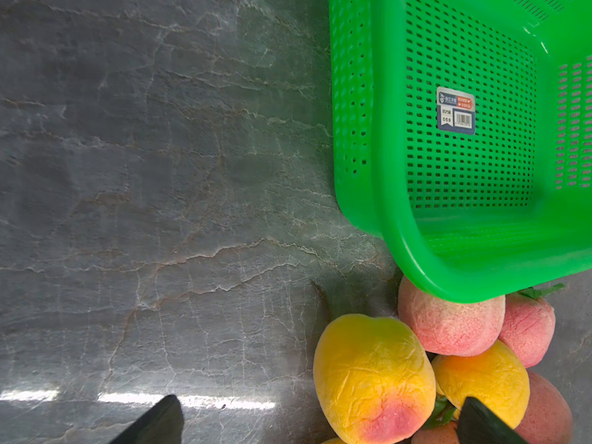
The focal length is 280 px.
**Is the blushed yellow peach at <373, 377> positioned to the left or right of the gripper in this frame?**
right

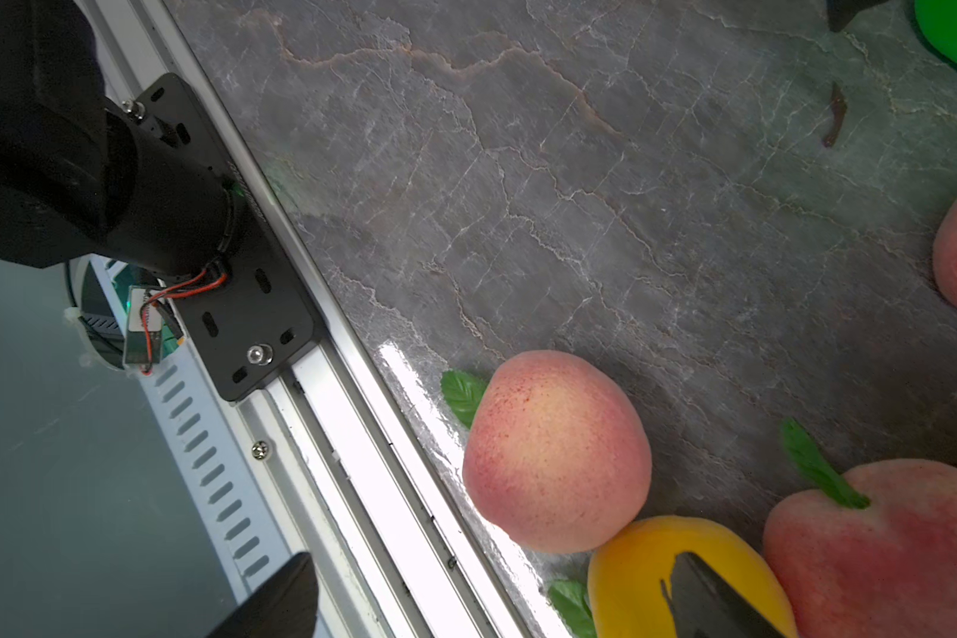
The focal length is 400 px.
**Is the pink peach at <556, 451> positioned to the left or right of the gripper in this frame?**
right

